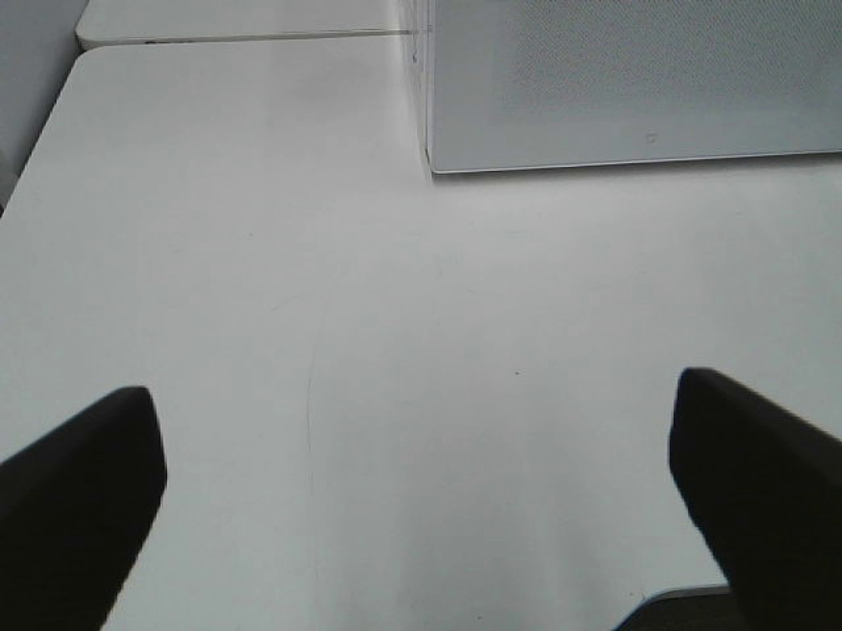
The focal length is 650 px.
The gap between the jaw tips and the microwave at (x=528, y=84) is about 42.0 cm.
